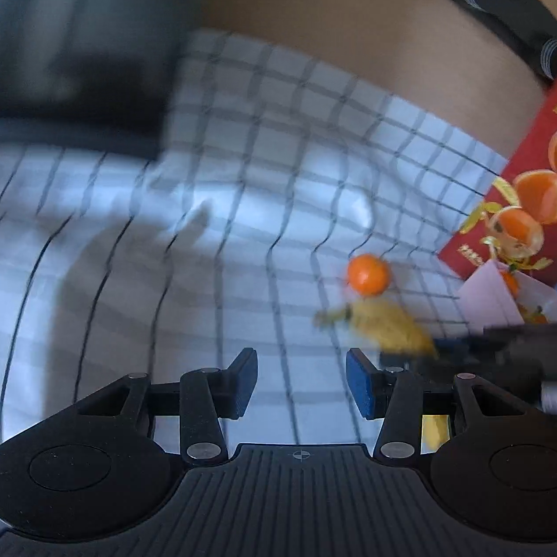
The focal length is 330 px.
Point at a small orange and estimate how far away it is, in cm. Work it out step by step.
Pixel: (368, 272)
Edges: (347, 274), (391, 274)
Apparent span = 391 - 347 = 44 px
True span: about 4.3 cm
Depth = focal length * true span / apparent span = 330 * 4.3 / 44 = 32.2 cm
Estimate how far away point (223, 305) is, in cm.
25.1
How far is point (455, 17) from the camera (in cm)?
24.4
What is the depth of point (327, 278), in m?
0.315
